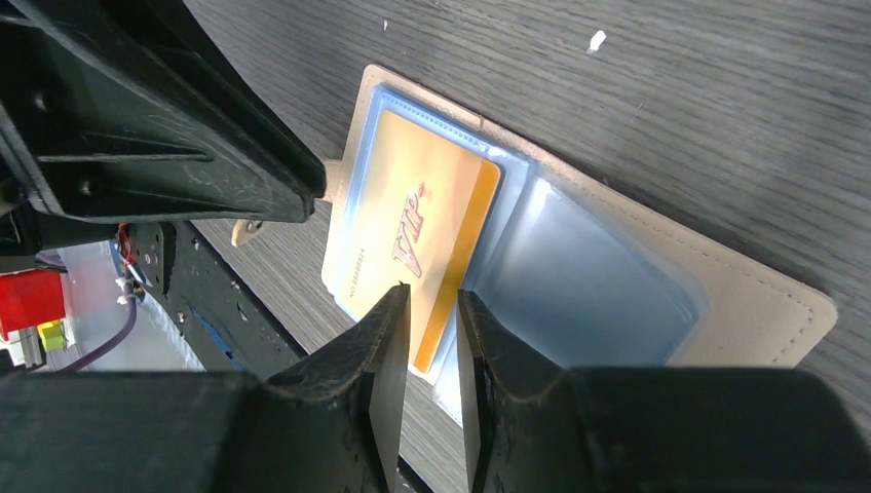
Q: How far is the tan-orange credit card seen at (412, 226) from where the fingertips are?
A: About 2.7 centimetres straight-line.
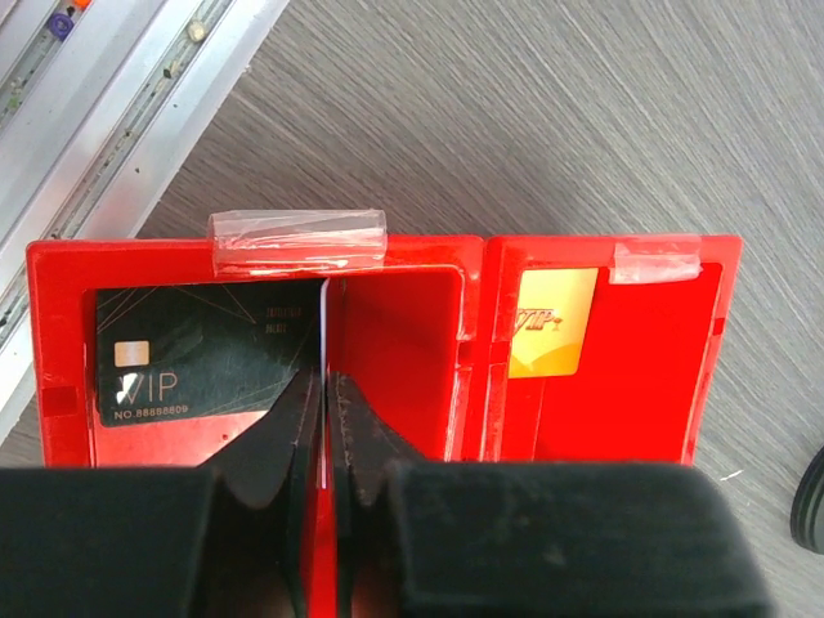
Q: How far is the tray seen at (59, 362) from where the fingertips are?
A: About 6.4 centimetres straight-line.
